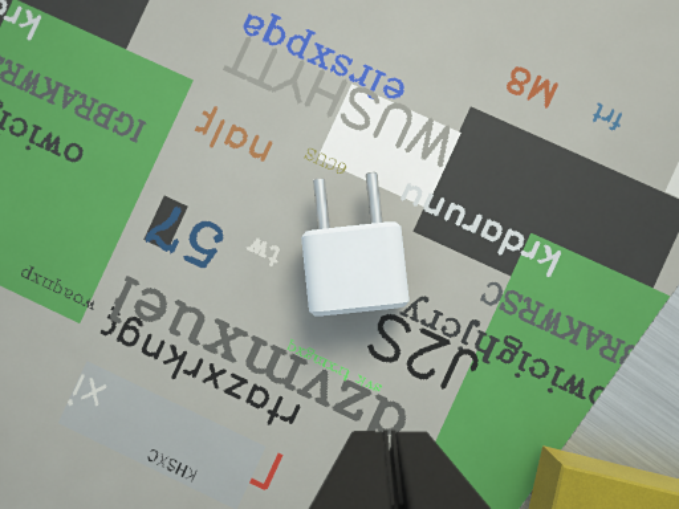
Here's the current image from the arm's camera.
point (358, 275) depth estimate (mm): 188
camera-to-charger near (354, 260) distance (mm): 188
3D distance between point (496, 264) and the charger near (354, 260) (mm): 56
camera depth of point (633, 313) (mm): 204
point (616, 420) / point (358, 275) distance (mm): 110
